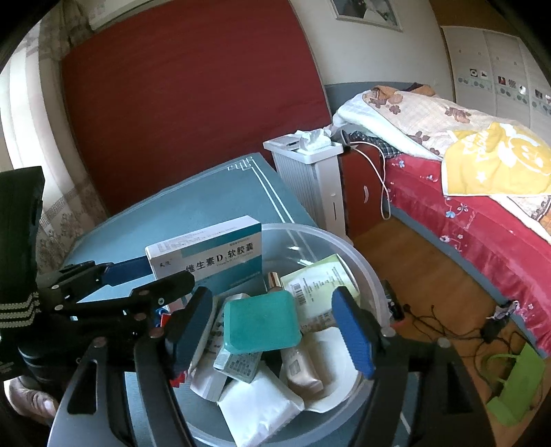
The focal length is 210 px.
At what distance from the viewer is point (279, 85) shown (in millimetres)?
1153

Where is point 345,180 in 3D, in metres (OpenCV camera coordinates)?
(0.357, -0.264, 0.957)

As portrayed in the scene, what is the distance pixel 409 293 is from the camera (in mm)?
818

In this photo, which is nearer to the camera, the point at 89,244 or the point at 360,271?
the point at 360,271

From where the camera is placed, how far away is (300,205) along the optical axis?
1.076ft

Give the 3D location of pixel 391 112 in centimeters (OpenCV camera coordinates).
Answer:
(76.4, -78.0, 102.5)

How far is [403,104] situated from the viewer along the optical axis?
981 mm

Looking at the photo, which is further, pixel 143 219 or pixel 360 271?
pixel 143 219

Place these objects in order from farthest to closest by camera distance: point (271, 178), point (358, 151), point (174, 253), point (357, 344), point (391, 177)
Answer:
point (391, 177)
point (358, 151)
point (271, 178)
point (174, 253)
point (357, 344)

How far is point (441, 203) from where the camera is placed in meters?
0.82

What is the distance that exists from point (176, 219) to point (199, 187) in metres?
0.13

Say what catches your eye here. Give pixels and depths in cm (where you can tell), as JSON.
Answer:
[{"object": "clear plastic bowl", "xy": [365, 268]}, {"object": "teal square case", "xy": [260, 322], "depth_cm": 12.5}]

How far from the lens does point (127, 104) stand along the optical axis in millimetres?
856

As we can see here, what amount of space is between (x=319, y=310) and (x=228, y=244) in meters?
0.10

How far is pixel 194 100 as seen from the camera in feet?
3.33

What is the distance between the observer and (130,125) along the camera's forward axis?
0.93 m

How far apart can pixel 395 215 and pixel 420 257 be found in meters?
0.34

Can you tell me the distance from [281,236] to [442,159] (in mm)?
1078
